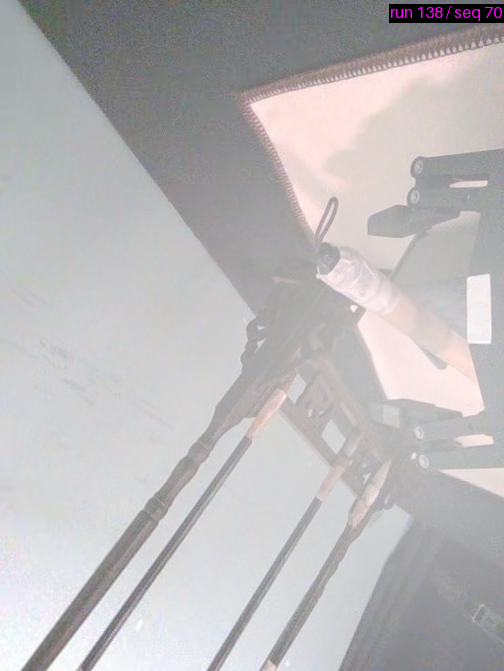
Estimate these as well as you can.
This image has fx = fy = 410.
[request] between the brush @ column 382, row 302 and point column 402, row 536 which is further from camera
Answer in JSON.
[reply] {"value": "point column 402, row 536"}
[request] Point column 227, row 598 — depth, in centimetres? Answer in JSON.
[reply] {"value_cm": 58.8}
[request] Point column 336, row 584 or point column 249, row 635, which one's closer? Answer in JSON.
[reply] {"value": "point column 249, row 635"}
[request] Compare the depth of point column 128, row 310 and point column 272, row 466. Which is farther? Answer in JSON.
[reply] {"value": "point column 272, row 466"}
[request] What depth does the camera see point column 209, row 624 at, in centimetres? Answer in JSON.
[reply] {"value_cm": 57.3}
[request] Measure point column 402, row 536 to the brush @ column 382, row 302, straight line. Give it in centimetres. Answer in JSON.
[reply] {"value_cm": 105.3}
